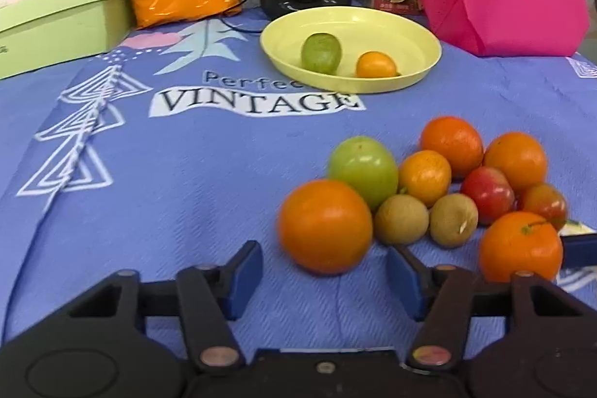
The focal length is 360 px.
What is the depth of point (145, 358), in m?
0.05
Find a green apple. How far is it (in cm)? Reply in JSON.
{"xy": [360, 161], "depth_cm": 17.4}
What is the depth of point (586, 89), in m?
0.35
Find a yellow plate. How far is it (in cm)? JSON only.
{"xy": [360, 29], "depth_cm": 40.8}
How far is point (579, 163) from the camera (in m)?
0.23
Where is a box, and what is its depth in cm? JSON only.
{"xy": [77, 20], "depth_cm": 32.3}
